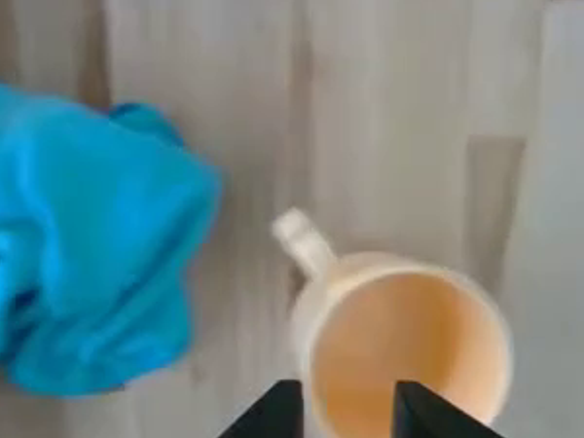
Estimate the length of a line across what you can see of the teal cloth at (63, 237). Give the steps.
Actual size ~ 14.1 cm
Edge pixels: (63, 102), (63, 394)
Size in the image = 394 - 102 = 292 px
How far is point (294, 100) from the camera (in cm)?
32.1
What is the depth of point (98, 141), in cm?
27.2
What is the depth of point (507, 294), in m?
0.352
